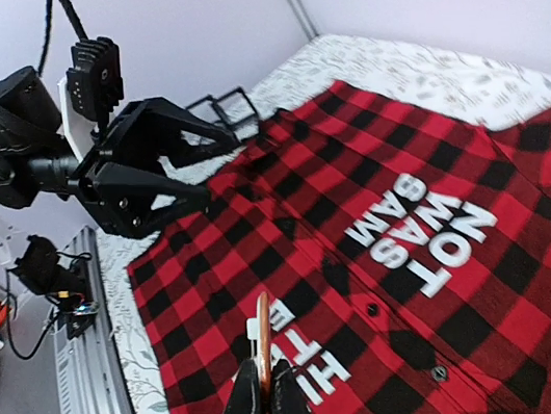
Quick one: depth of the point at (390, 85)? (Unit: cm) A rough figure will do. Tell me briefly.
The point at (390, 85) appears at a camera distance of 53 centimeters.
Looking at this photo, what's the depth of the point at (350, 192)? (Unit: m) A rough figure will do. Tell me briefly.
Relative to the camera, the point at (350, 192) sits at a depth of 0.42 meters.
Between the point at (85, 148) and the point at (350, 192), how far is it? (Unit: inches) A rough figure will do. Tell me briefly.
Measured point to point, the point at (350, 192) and the point at (85, 148) are 12 inches apart.
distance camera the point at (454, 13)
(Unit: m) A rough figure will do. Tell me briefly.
Relative to the camera, the point at (454, 13) sits at a depth of 0.45 meters.
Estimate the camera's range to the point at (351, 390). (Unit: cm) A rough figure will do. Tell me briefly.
The estimated depth of the point at (351, 390) from the camera is 28 centimeters.
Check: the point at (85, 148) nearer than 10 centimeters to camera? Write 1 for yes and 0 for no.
0
